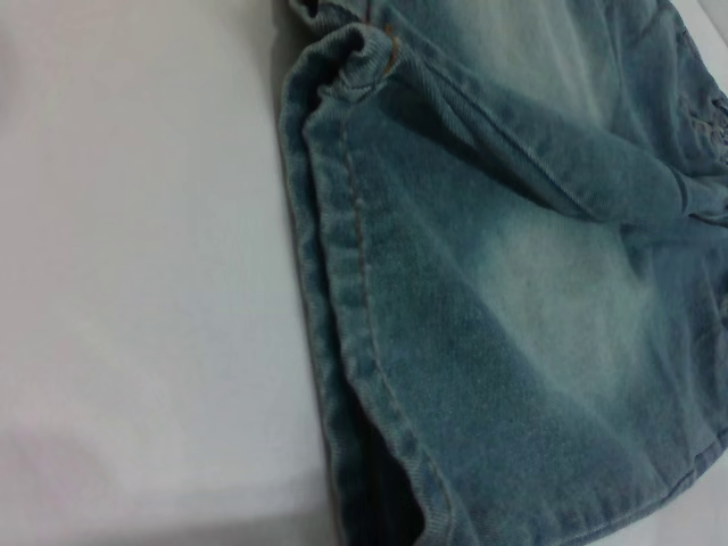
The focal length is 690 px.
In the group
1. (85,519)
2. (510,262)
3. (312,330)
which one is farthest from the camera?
(510,262)

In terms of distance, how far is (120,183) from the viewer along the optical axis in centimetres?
15.6

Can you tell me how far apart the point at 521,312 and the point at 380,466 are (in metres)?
0.108

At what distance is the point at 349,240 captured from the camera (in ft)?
0.660

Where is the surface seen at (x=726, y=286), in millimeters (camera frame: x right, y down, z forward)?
(259, 8, 491)

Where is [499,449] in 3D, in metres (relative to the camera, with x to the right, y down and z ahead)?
(0.050, 0.061, 0.243)

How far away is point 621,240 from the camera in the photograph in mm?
367

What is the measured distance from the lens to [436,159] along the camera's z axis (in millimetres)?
247

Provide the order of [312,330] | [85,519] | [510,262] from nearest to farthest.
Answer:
[85,519] → [312,330] → [510,262]

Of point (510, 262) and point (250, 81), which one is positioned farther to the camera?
point (510, 262)

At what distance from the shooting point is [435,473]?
0.192 m

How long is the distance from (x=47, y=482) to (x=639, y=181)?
28.0 centimetres

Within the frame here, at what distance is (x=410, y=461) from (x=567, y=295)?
0.481 ft

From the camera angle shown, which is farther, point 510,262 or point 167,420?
point 510,262

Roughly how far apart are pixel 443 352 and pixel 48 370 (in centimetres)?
12.5

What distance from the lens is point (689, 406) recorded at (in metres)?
0.398

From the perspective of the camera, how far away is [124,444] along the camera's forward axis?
0.484ft

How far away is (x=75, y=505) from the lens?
13.8 cm

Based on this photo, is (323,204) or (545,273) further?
(545,273)

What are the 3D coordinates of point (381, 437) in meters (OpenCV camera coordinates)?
(0.007, 0.046, 0.195)

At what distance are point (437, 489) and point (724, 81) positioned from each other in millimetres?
652

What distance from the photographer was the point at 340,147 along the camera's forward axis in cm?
20.5
